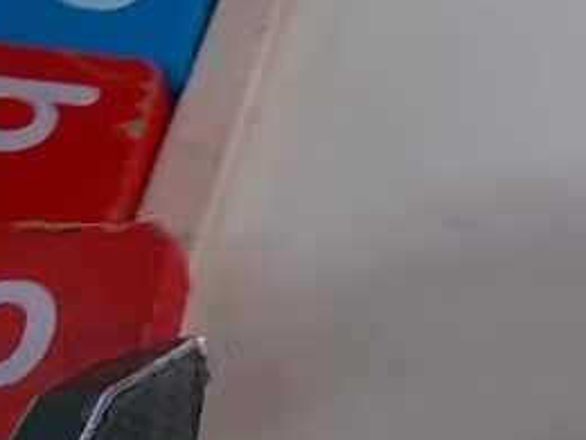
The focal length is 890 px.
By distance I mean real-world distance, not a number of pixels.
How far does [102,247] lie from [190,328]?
0.050 feet

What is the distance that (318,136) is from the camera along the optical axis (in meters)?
0.14

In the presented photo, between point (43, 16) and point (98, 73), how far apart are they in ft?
0.05

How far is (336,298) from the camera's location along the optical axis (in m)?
0.12

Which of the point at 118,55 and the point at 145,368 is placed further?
the point at 118,55

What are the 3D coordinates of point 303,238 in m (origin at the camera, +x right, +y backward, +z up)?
(0.002, -0.128, -0.003)

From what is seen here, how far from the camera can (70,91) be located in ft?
0.43

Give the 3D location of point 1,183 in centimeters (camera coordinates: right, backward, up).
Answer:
(-3.8, -12.2, 0.4)

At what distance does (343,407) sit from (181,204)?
0.04m

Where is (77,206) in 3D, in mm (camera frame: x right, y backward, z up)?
(-27, -120, 1)

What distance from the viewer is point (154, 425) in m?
0.08

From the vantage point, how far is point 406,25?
0.15 m

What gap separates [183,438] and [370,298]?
0.04 metres

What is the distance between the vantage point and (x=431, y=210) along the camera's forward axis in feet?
0.44

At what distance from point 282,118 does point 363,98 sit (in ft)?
0.04

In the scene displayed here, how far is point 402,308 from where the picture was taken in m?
0.12

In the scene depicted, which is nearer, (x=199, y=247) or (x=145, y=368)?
(x=145, y=368)

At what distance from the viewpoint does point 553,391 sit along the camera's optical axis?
4.58 inches

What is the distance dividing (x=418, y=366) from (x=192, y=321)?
0.101 feet

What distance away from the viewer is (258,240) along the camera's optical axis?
0.13 metres
